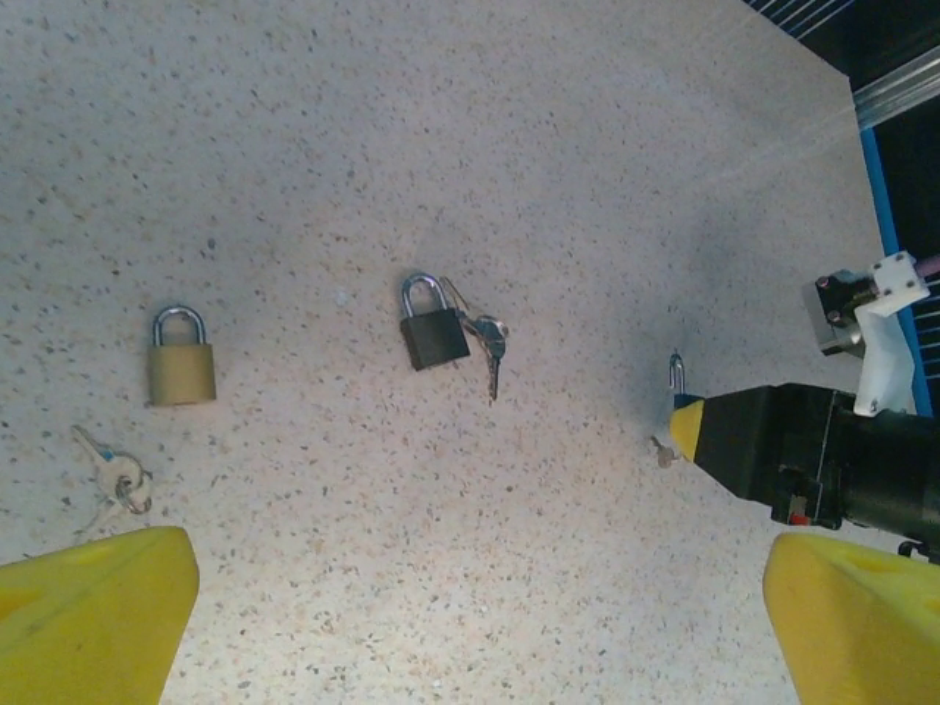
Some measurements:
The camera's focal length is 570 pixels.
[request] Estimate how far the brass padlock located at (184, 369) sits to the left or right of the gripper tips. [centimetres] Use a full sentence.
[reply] Lining my fingers up with the brass padlock located at (184, 369) takes a sideways move of 12.1 cm to the left.
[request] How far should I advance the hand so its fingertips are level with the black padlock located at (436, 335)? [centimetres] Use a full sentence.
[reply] In the gripper's forward direction, the gap from the tips to the black padlock located at (436, 335) measures 20.3 cm.
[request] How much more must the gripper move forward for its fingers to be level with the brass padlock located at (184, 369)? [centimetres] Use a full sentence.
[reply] Counting only the direction the gripper points, the brass padlock located at (184, 369) is ahead of the jaw tips by 13.6 cm.
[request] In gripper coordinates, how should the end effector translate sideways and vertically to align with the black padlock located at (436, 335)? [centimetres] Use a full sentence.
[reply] In the tool frame, pointing the fingers straight at the black padlock located at (436, 335) calls for a shift of 2.2 cm to the left and 5.6 cm down.
